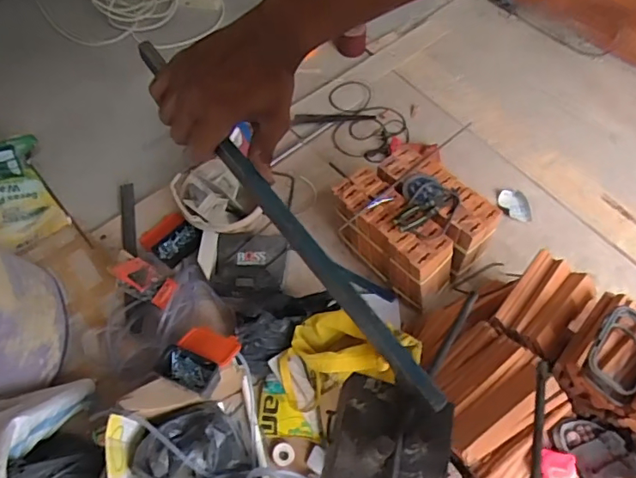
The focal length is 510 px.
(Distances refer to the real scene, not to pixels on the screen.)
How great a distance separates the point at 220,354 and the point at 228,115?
915mm

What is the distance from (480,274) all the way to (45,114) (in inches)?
65.53

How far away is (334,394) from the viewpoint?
119.7 cm

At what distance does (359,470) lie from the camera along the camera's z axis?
34.1cm

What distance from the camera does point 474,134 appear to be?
5.628ft

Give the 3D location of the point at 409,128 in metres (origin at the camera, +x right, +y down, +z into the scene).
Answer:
(0.318, -0.382, 1.764)

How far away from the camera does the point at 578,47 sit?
1865mm

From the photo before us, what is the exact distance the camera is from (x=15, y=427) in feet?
3.449

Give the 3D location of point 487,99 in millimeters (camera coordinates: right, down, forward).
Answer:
(603, -495, 1807)

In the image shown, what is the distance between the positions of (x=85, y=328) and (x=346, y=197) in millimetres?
803

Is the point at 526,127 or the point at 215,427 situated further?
the point at 526,127

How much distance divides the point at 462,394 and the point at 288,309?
473mm

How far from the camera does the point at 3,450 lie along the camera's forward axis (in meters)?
0.997

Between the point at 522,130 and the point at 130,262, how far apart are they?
4.299 feet

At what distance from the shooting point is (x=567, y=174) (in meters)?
1.630

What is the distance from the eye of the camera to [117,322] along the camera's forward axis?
140.0 centimetres

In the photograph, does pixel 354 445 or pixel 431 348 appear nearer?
pixel 354 445

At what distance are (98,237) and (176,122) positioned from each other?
4.162ft

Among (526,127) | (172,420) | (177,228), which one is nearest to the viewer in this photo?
(172,420)

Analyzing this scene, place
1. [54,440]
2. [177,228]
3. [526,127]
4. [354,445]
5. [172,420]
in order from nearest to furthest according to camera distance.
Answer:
[354,445]
[172,420]
[54,440]
[177,228]
[526,127]

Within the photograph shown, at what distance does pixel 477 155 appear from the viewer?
5.524 feet

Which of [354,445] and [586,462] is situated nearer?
[354,445]

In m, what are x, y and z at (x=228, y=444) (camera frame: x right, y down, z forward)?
(-0.192, 0.441, 1.093)
